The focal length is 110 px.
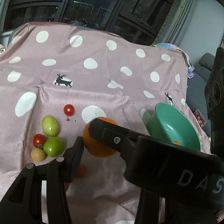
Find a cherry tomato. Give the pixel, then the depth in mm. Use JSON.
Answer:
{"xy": [69, 110], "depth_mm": 227}

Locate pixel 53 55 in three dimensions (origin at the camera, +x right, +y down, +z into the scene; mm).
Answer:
(-275, -278, 402)

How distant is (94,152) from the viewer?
99 millimetres

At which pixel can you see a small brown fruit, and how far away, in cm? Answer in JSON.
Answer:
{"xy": [38, 154], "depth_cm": 13.1}

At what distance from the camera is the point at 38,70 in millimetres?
309

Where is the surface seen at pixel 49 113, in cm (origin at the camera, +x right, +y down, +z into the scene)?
(-14.6, 0.4, 21.7)

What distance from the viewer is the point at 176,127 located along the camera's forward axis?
13.25 inches

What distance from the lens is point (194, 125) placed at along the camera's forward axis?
553 mm

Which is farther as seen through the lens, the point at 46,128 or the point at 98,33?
the point at 98,33

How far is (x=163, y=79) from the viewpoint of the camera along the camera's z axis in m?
0.584

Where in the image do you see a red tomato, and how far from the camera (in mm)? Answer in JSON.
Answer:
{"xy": [39, 140], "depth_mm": 145}

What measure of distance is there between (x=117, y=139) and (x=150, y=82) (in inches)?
22.94

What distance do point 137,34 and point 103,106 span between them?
4.976ft

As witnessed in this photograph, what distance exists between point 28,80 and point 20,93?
7.3cm

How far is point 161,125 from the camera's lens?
0.692 feet

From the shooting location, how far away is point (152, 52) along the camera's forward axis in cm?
59.1

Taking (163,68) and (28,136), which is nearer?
(28,136)

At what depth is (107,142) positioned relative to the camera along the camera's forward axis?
0.076 m

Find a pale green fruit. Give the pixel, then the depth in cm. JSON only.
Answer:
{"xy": [50, 125], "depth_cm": 16.9}

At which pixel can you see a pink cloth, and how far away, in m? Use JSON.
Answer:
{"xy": [86, 96], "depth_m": 0.281}

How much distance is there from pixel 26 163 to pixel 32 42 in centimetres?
54.2

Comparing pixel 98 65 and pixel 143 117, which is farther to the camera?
pixel 98 65
